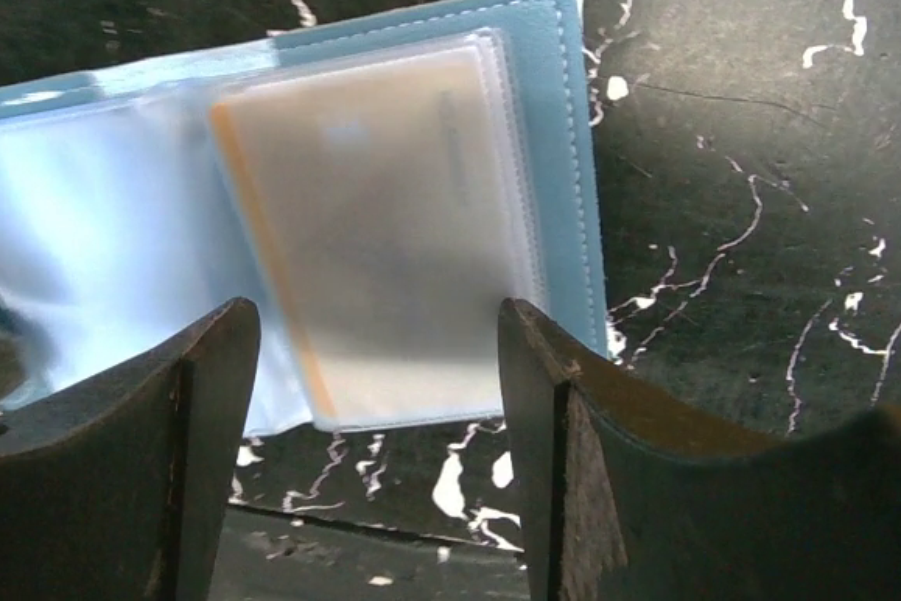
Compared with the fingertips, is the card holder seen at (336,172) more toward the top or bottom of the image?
top
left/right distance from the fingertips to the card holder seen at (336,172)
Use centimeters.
left by 0.7
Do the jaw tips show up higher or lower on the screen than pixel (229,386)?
higher
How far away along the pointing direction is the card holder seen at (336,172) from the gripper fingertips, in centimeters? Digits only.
1.7
